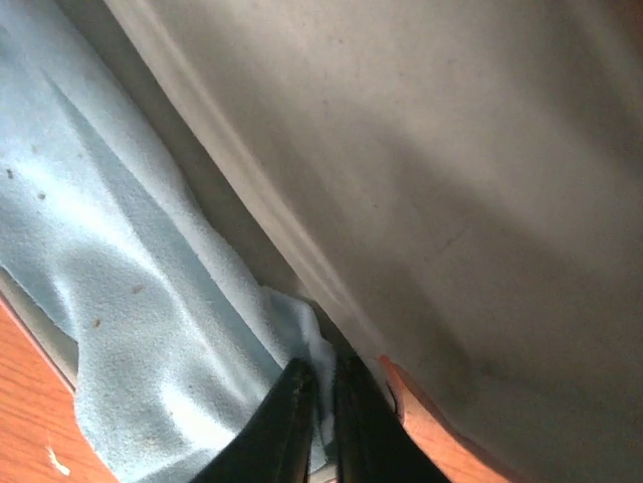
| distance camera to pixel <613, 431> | 3.7 in |
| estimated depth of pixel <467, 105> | 3.3 in |
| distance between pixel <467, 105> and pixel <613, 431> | 3.3 in |
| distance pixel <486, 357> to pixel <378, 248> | 1.5 in |
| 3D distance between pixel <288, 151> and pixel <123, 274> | 2.1 in |
